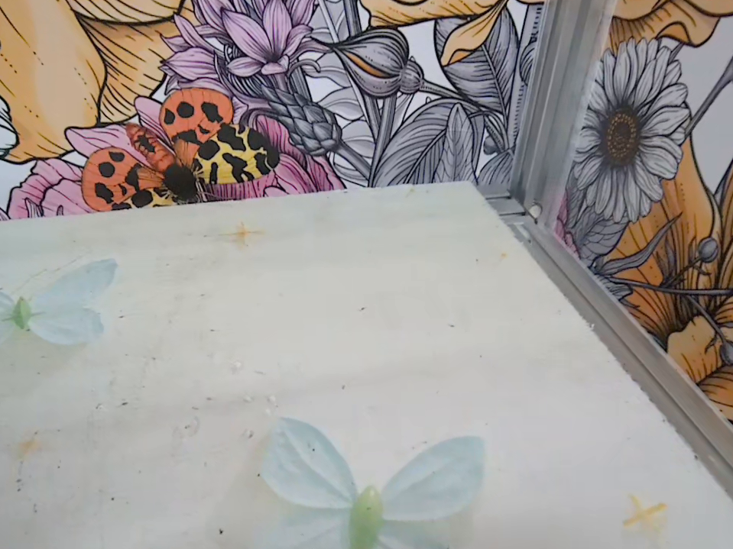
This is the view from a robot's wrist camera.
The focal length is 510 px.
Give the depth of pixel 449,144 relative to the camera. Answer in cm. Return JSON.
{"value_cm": 47.2}
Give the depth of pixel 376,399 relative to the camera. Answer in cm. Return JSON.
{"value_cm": 26.0}
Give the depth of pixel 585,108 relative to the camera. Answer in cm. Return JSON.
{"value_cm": 43.4}
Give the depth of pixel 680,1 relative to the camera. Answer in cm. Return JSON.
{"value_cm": 34.1}
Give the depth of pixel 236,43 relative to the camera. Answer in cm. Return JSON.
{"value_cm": 39.6}
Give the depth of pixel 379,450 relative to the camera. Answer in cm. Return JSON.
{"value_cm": 23.4}
